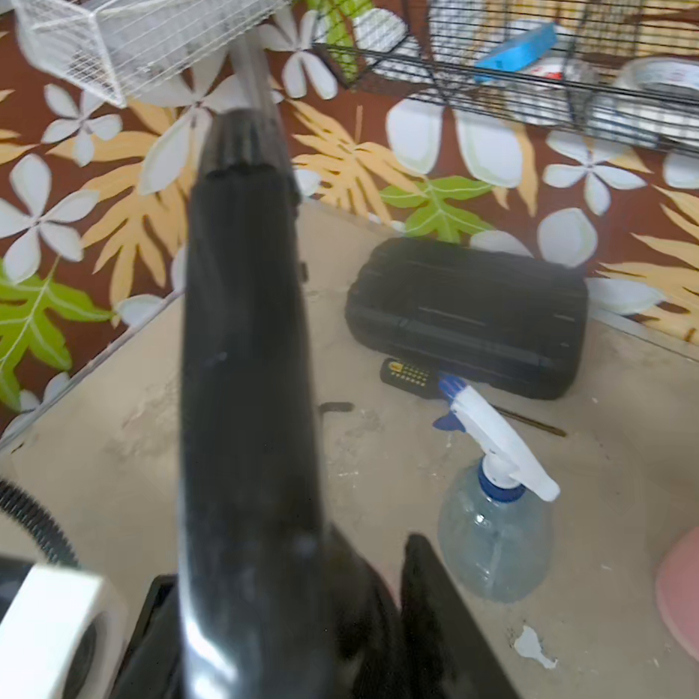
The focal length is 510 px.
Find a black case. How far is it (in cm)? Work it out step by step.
Position in the image: (472, 313)
Edge pixels: (358, 276), (582, 343)
Size in pixels = sqrt((582 - 358)^2 + (343 - 276)^2) = 234 px
Real size ≈ 24.1 cm
Distance from the camera = focal length * real size / size in pixels = 510 * 24.1 / 234 = 52.5 cm
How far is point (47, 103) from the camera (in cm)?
58.0
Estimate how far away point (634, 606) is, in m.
0.397
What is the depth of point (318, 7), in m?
0.637
